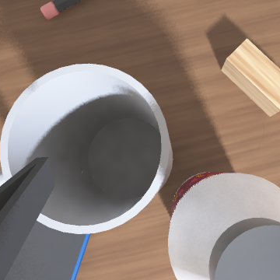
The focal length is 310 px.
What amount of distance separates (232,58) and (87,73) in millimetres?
119

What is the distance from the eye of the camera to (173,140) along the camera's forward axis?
0.231 meters

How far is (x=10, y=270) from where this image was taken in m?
0.227

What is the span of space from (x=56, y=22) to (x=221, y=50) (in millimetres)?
130

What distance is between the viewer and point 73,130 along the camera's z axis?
0.619 ft

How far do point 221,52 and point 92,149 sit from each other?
122 millimetres

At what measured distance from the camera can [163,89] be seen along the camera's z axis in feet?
0.772

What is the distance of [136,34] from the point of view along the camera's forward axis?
24.2 centimetres

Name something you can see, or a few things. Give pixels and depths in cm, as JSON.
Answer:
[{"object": "mug", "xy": [86, 146], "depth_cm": 22.6}, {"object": "block", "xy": [260, 78], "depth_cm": 20.3}, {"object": "bottle", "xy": [244, 239], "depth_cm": 7.7}]

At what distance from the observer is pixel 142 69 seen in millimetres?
239

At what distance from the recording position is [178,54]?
9.32 inches

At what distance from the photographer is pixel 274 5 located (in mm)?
232

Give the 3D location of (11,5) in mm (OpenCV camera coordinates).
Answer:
(-101, -106, 256)

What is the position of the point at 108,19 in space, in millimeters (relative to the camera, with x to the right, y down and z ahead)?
(-24, -94, 246)
